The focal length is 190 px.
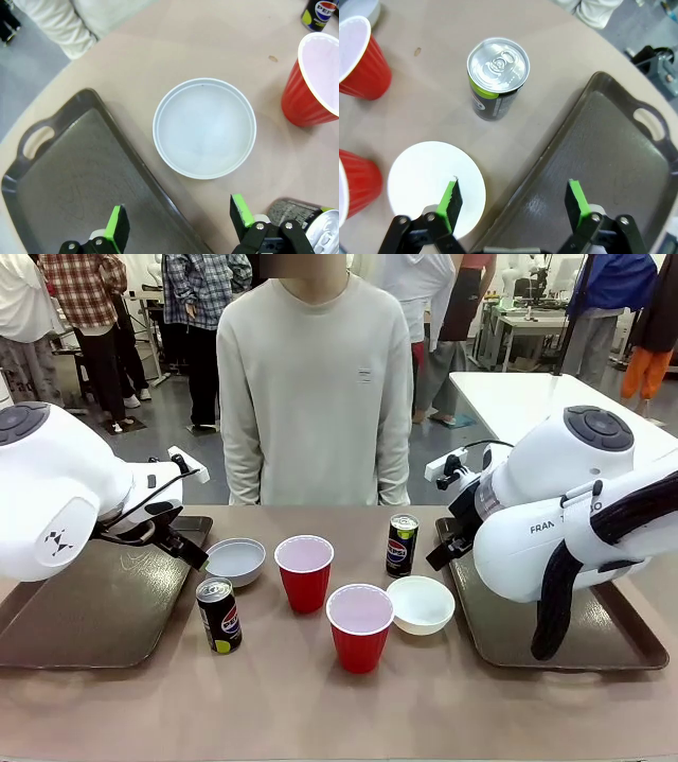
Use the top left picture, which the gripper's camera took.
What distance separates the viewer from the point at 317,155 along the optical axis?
23.5 cm

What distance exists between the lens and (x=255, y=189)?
0.764 ft

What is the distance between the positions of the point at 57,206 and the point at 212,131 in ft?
0.798

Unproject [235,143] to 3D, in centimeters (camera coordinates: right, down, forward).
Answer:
(9.0, 1.7, 23.4)

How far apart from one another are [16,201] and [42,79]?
4.290 ft

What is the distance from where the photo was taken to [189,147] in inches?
9.36

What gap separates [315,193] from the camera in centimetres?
22.5

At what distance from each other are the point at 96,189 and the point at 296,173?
0.287 m

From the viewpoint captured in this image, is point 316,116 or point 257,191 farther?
point 257,191

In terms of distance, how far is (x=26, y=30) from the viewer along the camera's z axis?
1.357 metres

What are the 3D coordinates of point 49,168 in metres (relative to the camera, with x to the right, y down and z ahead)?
(-0.172, 0.055, 0.247)

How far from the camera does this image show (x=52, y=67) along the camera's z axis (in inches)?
48.48

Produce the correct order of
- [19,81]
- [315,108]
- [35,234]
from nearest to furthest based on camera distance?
[315,108] < [35,234] < [19,81]

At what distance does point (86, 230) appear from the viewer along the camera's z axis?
0.769ft

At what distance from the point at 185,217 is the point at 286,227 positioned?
0.154 metres

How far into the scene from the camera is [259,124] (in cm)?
24.8

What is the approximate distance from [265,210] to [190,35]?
28.3cm

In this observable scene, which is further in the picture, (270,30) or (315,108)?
(270,30)

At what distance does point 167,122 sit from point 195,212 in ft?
0.405

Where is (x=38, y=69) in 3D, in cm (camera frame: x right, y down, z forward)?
(-100.4, -49.0, 124.4)

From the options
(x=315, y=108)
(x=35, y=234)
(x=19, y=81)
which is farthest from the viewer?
(x=19, y=81)

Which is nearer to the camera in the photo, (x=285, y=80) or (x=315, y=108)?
(x=315, y=108)

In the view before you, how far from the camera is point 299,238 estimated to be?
7.0 cm
